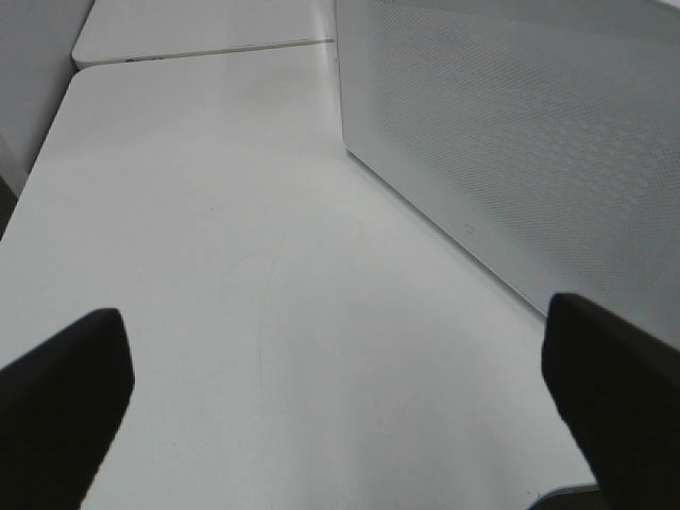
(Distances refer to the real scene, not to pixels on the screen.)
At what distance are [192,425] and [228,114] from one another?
0.371 m

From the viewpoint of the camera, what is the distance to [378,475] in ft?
1.111

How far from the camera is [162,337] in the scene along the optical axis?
42.1 cm

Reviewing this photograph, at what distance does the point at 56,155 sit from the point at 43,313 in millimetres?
223

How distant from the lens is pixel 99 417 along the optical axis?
0.107 meters

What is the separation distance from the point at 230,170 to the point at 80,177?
0.162 meters

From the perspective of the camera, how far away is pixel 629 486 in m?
0.093

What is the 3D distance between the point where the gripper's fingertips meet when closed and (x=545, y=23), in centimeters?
23.2

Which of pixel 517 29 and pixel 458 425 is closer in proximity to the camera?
pixel 517 29

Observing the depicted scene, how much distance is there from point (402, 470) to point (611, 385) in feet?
0.895

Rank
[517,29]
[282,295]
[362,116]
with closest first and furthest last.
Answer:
[517,29]
[282,295]
[362,116]

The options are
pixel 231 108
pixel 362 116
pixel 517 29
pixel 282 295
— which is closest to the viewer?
pixel 517 29

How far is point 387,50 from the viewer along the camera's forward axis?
40.8 centimetres

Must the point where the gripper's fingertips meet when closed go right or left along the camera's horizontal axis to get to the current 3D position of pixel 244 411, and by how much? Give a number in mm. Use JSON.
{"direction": "left", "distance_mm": 66}

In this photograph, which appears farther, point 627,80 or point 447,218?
point 447,218

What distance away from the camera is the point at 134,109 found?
64.1 cm

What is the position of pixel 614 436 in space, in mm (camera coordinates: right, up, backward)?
(51, -38, -97)

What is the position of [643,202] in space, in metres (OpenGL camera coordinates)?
(0.155, 0.015, -0.269)

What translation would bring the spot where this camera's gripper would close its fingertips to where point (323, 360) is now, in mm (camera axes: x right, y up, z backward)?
(-11, -66, -275)

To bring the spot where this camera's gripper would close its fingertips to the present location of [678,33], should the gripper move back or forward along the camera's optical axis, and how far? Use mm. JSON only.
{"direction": "forward", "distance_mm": 98}

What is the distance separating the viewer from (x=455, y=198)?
1.373 feet

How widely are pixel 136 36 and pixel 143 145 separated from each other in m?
0.260

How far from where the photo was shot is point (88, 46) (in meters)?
0.754

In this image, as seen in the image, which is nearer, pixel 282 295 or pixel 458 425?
pixel 458 425

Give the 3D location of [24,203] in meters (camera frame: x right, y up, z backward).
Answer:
(-0.322, 0.029, -0.544)

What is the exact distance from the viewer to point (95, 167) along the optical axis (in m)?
0.573

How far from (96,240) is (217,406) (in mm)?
220
